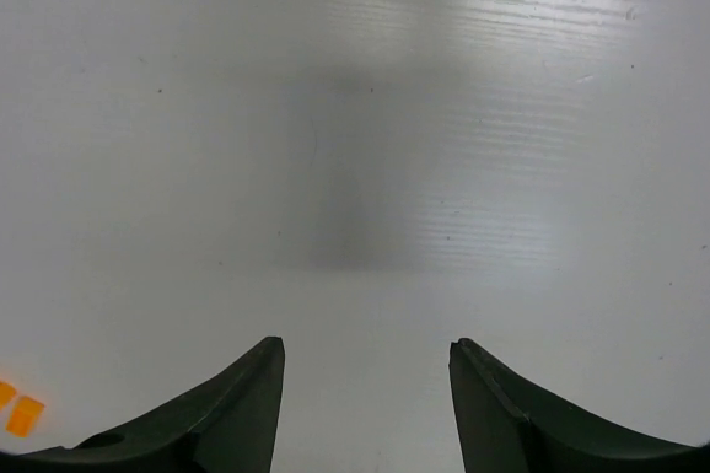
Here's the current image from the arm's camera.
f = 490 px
1. Tell me the gap between the fingertips and the small orange lego at pixel column 26, row 412. In inches, please. Use a full sentence.
Right now, the small orange lego at pixel column 26, row 412 is 12.8in from the gripper tips.
